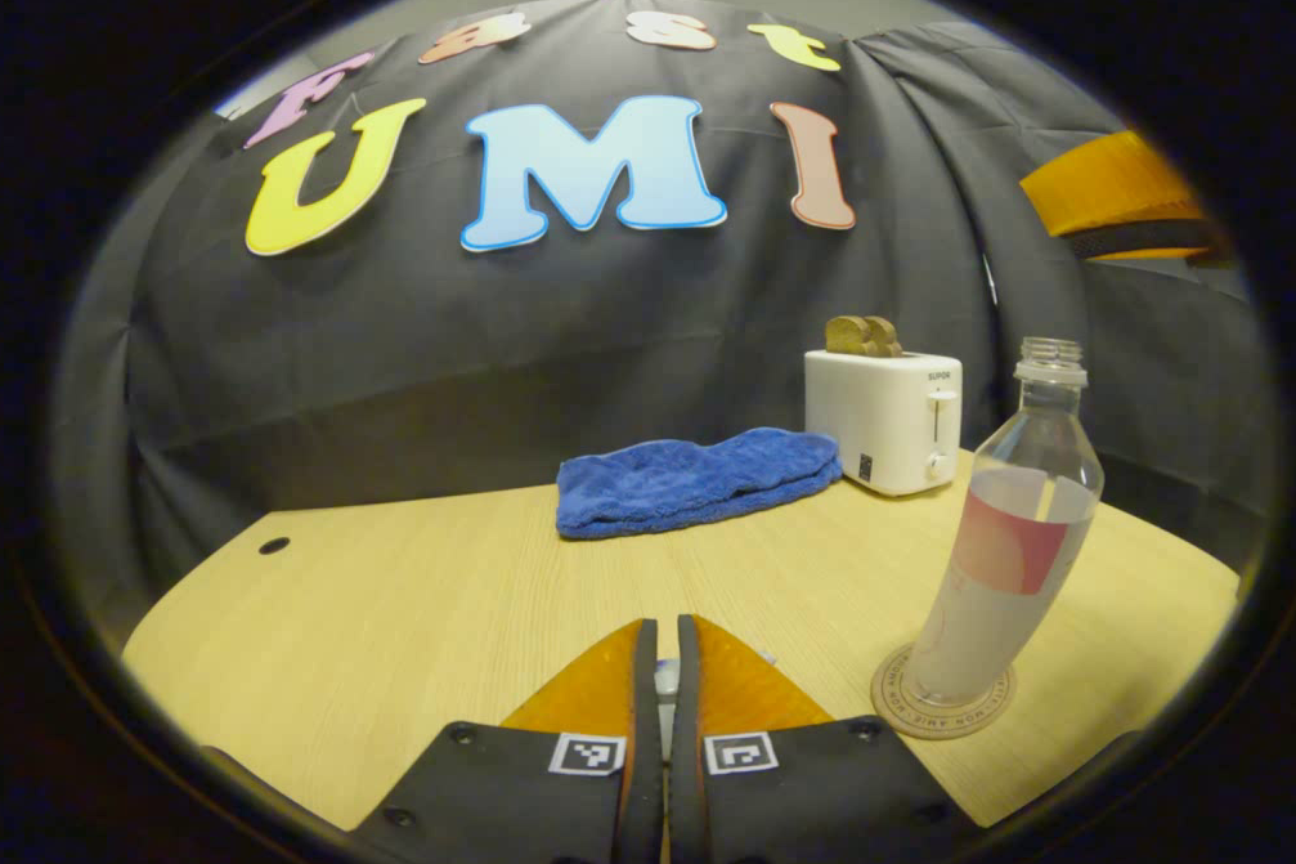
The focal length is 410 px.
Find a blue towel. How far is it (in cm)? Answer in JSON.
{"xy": [666, 484], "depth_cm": 46.1}
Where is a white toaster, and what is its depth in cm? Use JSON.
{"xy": [883, 401], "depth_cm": 37.5}
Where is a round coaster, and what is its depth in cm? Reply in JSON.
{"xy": [923, 720], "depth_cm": 12.6}
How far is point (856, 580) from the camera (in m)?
0.278
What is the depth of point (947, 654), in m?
0.127
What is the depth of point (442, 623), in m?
0.260
